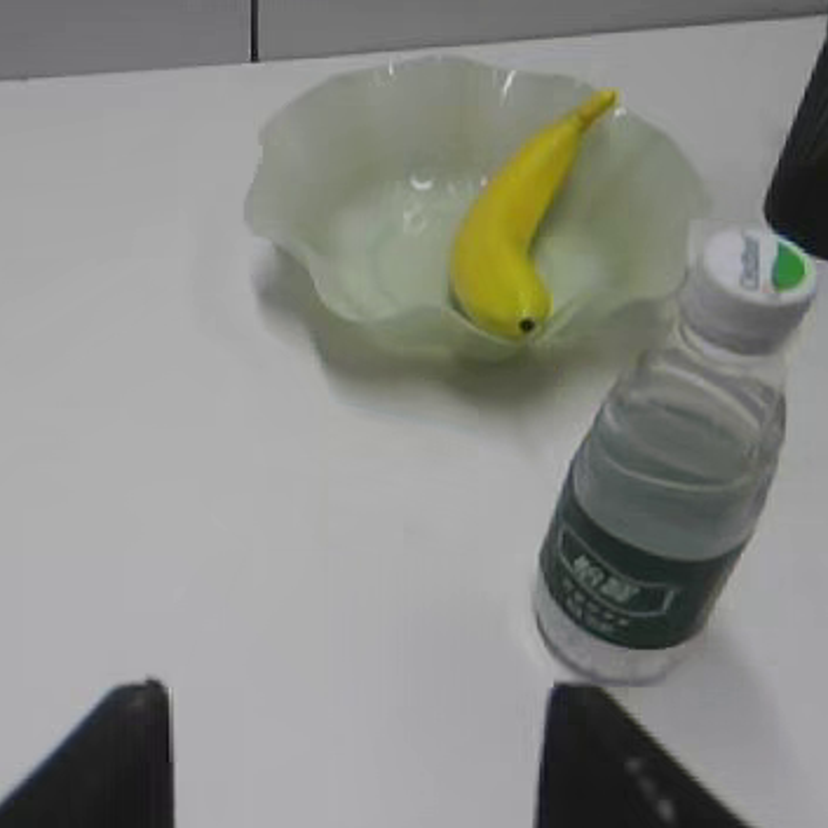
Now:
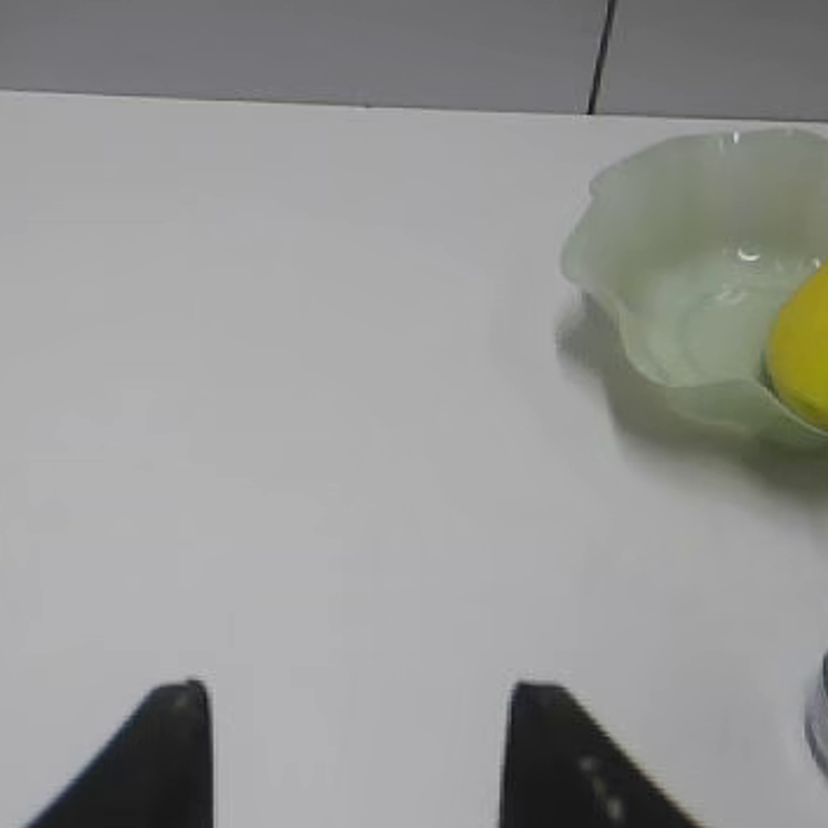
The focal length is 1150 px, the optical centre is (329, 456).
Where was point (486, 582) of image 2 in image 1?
[223, 545]
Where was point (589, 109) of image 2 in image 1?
[253, 55]
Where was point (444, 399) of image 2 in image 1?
[153, 370]
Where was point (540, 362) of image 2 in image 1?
[243, 317]
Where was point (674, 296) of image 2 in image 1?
[360, 232]
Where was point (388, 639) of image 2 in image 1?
[133, 622]
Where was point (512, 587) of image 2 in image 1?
[249, 545]
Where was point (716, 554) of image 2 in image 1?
[435, 474]
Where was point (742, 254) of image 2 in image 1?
[415, 182]
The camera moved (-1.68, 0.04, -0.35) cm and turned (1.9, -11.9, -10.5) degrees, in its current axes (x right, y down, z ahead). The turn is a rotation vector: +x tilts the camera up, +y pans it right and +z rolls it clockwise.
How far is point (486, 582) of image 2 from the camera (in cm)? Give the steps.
Same point in image 1: (223, 545)
Lens distortion: small
Without the rotation = (223, 545) rotated by (-1.9, 11.9, 10.5) degrees = (443, 585)
Shift in x = 443 - 486 = -43 px
Pixels from centre = 443 - 329 = 114 px
Depth = (focal length · move right - pixels from centre · move ahead) / shift = (1150 · (-1.68) - 114 · (-0.35)) / (-43) = (-1932 - (-39.9)) / (-43) = -1892.1 / (-43) = 44.0 cm
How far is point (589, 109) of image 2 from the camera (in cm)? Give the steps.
Same point in image 1: (253, 55)
Lens distortion: small
Without the rotation = (253, 55) rotated by (-1.9, 11.9, 10.5) degrees = (563, 107)
Shift in x = 563 - 589 = -26 px
Pixels from centre = 563 - 329 = 234 px
Depth = (focal length · move right - pixels from centre · move ahead) / shift = (1150 · (-1.68) - 234 · (-0.35)) / (-26) = (-1932 - (-81.9)) / (-26) = -1850.1 / (-26) = 71.2 cm
